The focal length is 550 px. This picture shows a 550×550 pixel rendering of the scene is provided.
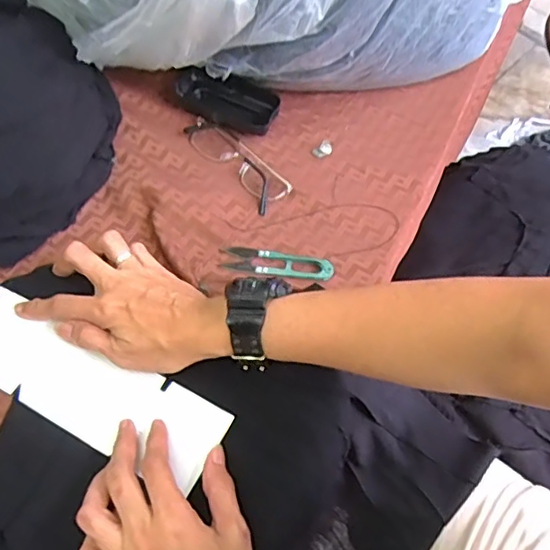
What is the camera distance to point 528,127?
1.452m

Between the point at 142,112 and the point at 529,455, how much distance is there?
20.47 inches

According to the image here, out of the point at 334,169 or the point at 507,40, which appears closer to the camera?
the point at 334,169

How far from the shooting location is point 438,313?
35.1 centimetres

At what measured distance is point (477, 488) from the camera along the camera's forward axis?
0.502m

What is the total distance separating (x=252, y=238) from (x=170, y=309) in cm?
12.3

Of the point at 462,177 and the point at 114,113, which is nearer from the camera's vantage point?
the point at 114,113

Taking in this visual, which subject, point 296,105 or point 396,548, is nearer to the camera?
point 396,548

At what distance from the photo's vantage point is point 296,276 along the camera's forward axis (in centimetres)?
49.2

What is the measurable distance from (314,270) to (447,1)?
0.971 ft

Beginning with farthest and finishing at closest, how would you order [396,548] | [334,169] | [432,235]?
1. [432,235]
2. [334,169]
3. [396,548]

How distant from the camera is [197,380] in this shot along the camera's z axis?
43.8cm

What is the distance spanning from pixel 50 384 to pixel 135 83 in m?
0.336

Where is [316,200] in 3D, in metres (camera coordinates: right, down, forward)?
(0.041, -0.073, 0.540)

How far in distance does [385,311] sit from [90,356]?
0.781 feet

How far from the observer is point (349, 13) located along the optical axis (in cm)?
47.0

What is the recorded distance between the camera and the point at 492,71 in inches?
38.02

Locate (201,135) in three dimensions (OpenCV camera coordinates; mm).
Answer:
(-77, -146, 578)

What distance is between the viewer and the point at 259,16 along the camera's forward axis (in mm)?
457

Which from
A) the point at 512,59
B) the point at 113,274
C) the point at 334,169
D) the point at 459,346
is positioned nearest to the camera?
the point at 459,346

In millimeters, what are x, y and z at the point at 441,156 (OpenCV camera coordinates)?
(175, -124, 578)

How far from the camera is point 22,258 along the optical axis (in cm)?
48.8

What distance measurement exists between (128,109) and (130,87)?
31mm
